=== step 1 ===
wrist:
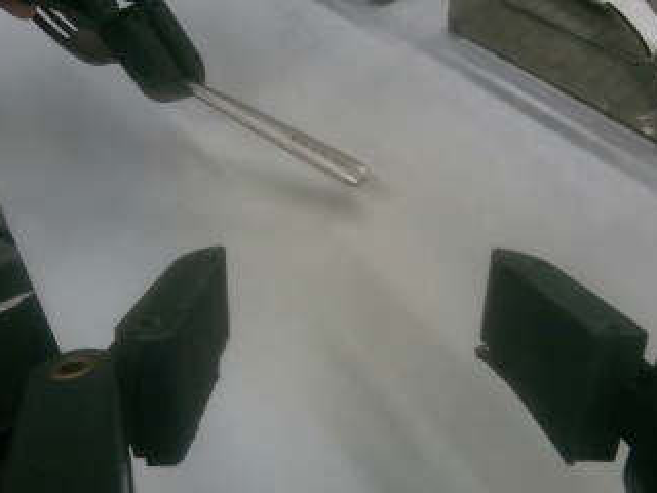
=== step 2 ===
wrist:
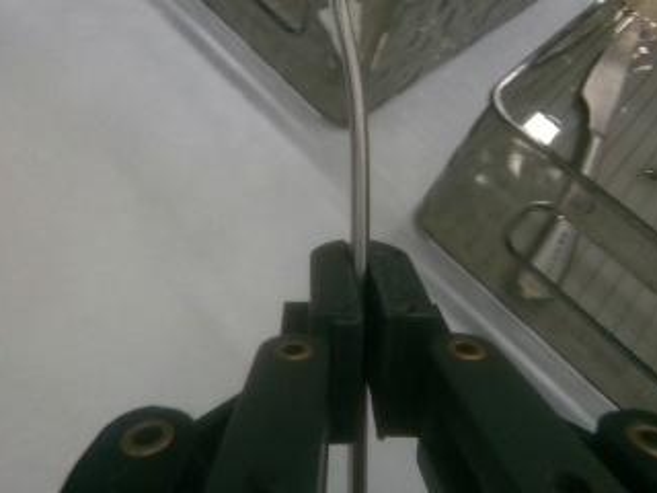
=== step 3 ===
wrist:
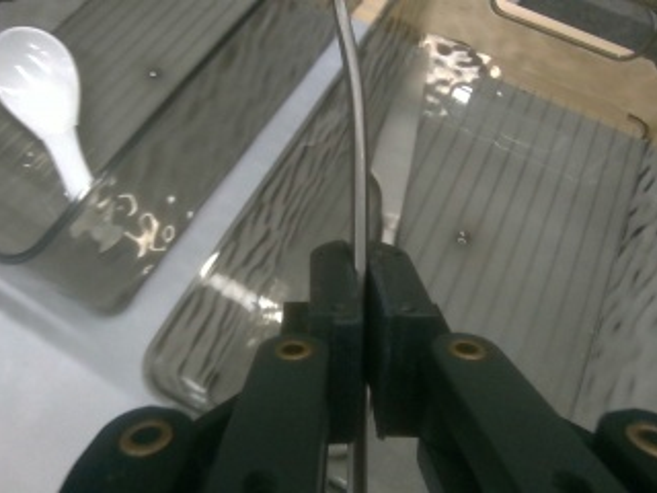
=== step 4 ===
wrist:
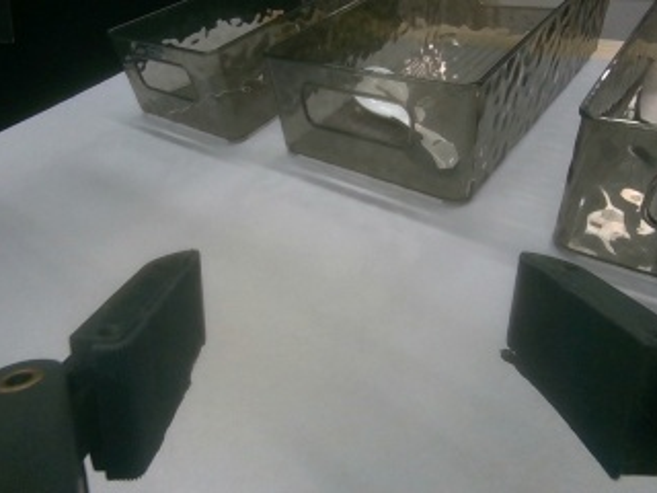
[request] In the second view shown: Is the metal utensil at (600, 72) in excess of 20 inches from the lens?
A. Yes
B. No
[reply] B
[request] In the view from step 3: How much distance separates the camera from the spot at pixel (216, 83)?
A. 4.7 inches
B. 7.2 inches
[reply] B
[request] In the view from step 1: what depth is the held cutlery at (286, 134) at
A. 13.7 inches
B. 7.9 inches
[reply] B
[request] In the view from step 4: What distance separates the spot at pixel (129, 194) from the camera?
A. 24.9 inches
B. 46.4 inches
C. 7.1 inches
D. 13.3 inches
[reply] D
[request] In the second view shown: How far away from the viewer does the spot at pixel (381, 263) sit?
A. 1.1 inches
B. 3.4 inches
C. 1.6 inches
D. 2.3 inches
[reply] B
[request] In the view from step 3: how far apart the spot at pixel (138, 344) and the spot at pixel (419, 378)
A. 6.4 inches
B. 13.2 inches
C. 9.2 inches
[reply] A
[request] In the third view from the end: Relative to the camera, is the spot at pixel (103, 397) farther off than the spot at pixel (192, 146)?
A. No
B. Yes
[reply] A
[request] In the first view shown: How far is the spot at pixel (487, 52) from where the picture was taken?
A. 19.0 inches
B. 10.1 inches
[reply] B
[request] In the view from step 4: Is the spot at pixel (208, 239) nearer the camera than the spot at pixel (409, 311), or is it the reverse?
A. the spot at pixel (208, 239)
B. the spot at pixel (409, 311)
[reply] B
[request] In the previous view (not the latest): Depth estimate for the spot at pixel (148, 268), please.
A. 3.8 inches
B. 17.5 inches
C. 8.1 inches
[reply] C
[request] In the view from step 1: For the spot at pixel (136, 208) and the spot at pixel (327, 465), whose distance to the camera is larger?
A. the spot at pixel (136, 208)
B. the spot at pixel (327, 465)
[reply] A
